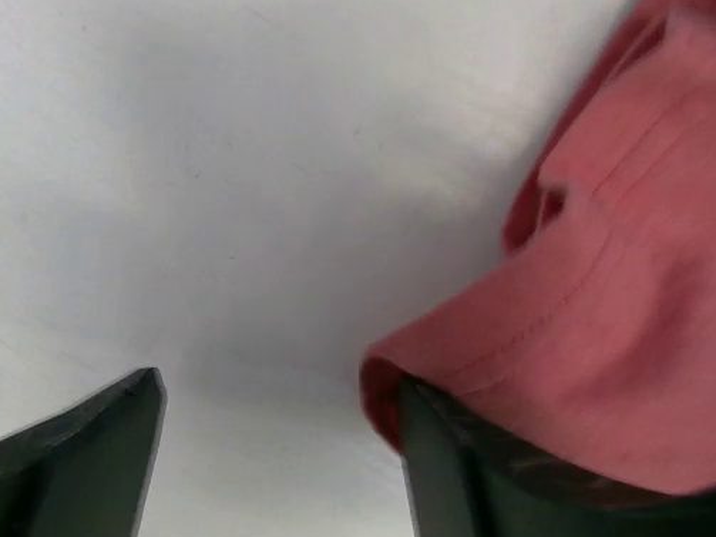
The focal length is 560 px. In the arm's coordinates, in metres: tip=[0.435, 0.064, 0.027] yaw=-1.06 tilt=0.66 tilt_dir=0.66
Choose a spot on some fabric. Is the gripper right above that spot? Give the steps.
Fabric: at (609, 345)
Going straight down, the gripper lands at: (281, 374)
Gap right in the image ≈ 0.080 m
Gap up in the image ≈ 0.015 m
Image right, in the arm's axes = (cos(yaw), sin(yaw)) = (cos(-1.06), sin(-1.06)) = (0.489, -0.872)
Image up, in the arm's axes = (-sin(yaw), cos(yaw)) = (0.872, 0.489)
Move = gap right × image right + gap up × image up = 0.080 × (0.489, -0.872) + 0.015 × (0.872, 0.489) = (0.052, -0.062) m
New position = tip + move = (0.435, 0.064) + (0.052, -0.062) = (0.487, 0.002) m
Length of the move = √(0.052² + (-0.062)²) = 0.081 m
Lined up (within 0.02 m)? 0.081 ≥ 0.02, so no
